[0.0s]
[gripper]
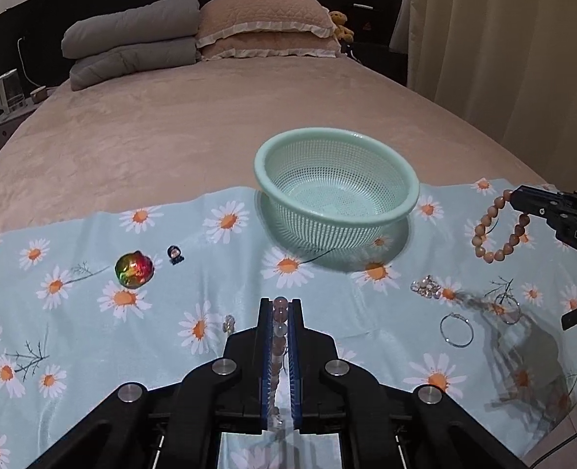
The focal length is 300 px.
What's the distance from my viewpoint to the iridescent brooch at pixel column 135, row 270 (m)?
0.308 meters
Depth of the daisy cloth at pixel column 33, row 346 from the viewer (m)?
0.228 meters
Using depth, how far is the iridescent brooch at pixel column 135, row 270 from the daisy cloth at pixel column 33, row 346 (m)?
0.160 meters
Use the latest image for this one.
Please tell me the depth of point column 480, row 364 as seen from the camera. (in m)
0.255 meters
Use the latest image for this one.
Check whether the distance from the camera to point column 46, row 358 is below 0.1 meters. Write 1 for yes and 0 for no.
0
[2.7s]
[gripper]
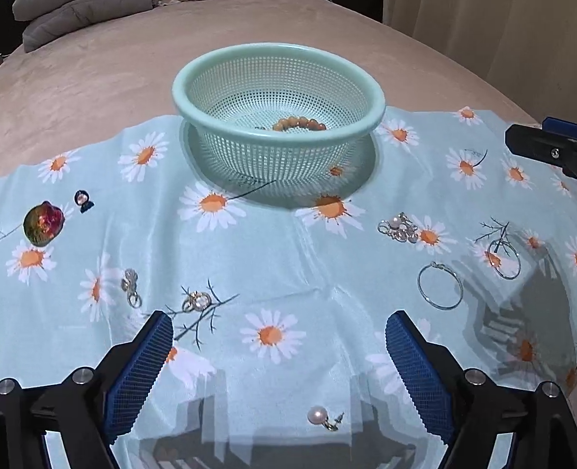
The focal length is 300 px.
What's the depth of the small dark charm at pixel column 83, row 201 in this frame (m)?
0.237 meters
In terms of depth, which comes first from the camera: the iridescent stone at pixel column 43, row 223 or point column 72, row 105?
The iridescent stone at pixel column 43, row 223
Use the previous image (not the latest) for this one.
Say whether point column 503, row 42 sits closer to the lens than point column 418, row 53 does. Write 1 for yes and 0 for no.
1
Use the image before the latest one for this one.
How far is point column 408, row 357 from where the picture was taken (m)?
0.265 meters
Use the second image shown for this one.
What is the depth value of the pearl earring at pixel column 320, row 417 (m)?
0.162 meters
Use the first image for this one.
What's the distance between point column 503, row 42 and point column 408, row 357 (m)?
1.446 meters
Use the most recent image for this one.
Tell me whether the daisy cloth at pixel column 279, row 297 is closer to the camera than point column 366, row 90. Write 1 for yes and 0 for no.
1
